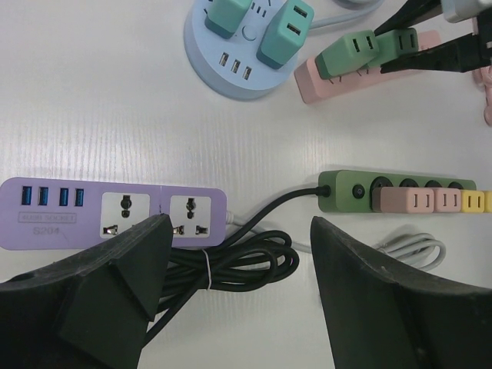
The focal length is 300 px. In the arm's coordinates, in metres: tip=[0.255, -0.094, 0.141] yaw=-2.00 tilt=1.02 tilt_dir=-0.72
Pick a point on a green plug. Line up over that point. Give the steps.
Green plug: at (357, 48)
Where the gripper would land: (191, 214)
Error right in the image ≈ 0.139 m
Error up in the image ≈ 0.152 m
Image right, in the arm's axes = (cos(yaw), sin(yaw)) = (cos(-2.00), sin(-2.00)) = (-0.416, -0.909)
Image up, in the arm's axes = (-sin(yaw), cos(yaw)) = (0.909, -0.416)
Move = error right × image right + error up × image up = 0.139 × (-0.416, -0.909) + 0.152 × (0.909, -0.416) = (0.080, -0.190) m
Target = tip + move = (0.255, -0.094) + (0.080, -0.190) = (0.335, -0.284) m
Length of the move = √(0.080² + (-0.190)²) = 0.206 m
Lined up before moving (within 0.02 m)? 0.206 ≥ 0.02, so no
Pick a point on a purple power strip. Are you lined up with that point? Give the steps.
Purple power strip: at (33, 226)
Where the gripper would land: (191, 214)
Error right in the image ≈ -0.107 m
Error up in the image ≈ -0.008 m
Image right, in the arm's axes = (cos(yaw), sin(yaw)) = (cos(-2.00), sin(-2.00)) = (-0.416, -0.909)
Image up, in the arm's axes = (-sin(yaw), cos(yaw)) = (0.909, -0.416)
Move = error right × image right + error up × image up = -0.107 × (-0.416, -0.909) + (-0.008) × (0.909, -0.416) = (0.037, 0.101) m
Target = tip + move = (0.255, -0.094) + (0.037, 0.101) = (0.292, 0.007) m
Length of the move = √(0.037² + 0.101²) = 0.108 m
Lined up (within 0.02 m)? 0.108 ≥ 0.02, so no
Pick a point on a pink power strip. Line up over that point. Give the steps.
Pink power strip: at (315, 90)
Where the gripper would land: (191, 214)
Error right in the image ≈ 0.126 m
Error up in the image ≈ 0.126 m
Image right, in the arm's axes = (cos(yaw), sin(yaw)) = (cos(-2.00), sin(-2.00)) = (-0.416, -0.909)
Image up, in the arm's axes = (-sin(yaw), cos(yaw)) = (0.909, -0.416)
Move = error right × image right + error up × image up = 0.126 × (-0.416, -0.909) + 0.126 × (0.909, -0.416) = (0.062, -0.167) m
Target = tip + move = (0.255, -0.094) + (0.062, -0.167) = (0.317, -0.261) m
Length of the move = √(0.062² + (-0.167)²) = 0.178 m
Lined up before moving (within 0.02 m)? 0.178 ≥ 0.02, so no
